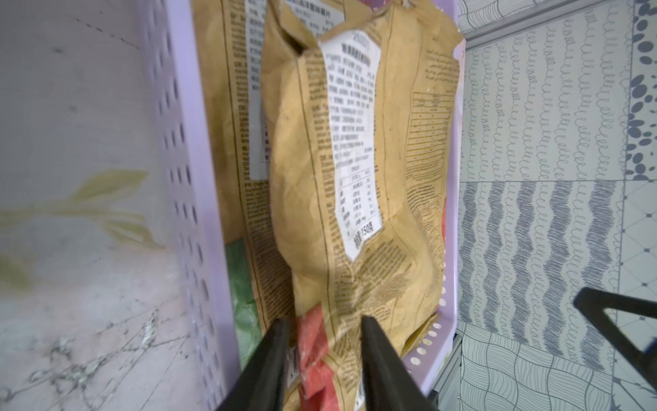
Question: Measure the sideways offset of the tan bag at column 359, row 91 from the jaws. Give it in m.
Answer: 0.016 m right

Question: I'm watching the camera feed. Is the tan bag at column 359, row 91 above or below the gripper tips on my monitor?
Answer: Above

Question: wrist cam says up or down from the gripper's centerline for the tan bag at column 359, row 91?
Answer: Up

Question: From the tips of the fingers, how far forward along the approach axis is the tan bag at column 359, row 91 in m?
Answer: 0.051 m

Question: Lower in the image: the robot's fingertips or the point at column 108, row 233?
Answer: The robot's fingertips

